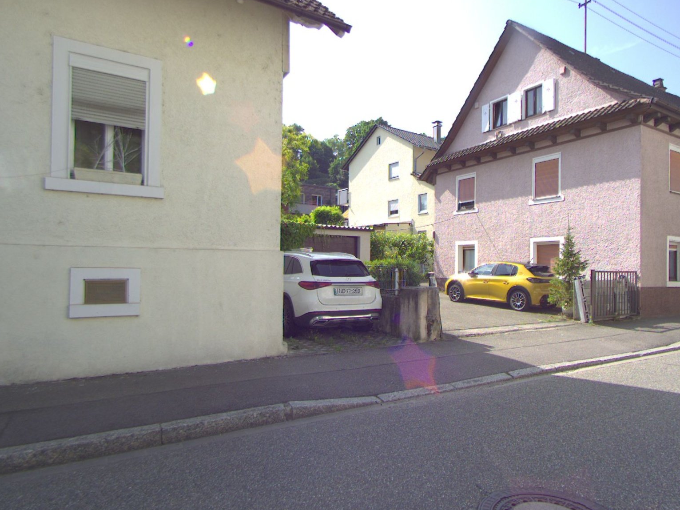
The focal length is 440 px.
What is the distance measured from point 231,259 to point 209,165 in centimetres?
136

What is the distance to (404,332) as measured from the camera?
846 centimetres

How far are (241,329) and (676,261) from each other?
45.3 feet

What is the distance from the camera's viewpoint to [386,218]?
109 feet

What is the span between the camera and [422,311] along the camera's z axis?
8294mm

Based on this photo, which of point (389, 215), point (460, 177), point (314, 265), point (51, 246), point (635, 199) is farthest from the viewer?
point (389, 215)

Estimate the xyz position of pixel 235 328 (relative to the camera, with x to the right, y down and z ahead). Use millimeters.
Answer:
(-1555, 1050, 6573)

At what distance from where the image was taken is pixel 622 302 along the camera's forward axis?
38.8ft

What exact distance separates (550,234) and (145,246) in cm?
1264

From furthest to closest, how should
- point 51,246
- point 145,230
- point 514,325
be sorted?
point 514,325
point 145,230
point 51,246

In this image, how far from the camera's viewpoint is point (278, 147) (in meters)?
7.06

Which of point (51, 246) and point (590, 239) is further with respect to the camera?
point (590, 239)

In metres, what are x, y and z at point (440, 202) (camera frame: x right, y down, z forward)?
(4.34, -2.17, 18.78)

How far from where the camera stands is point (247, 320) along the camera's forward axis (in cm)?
667

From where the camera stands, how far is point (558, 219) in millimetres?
13961

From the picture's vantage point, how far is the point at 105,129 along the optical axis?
5.91 m

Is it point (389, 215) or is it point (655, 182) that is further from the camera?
point (389, 215)

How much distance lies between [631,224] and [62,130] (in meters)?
13.4

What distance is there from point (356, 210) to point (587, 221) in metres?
24.3

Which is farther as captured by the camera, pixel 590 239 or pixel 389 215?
pixel 389 215

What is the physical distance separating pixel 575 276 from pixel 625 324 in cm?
338

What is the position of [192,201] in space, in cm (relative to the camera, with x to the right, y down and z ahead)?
(-210, -74, 635)

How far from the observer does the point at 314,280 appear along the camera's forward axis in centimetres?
806
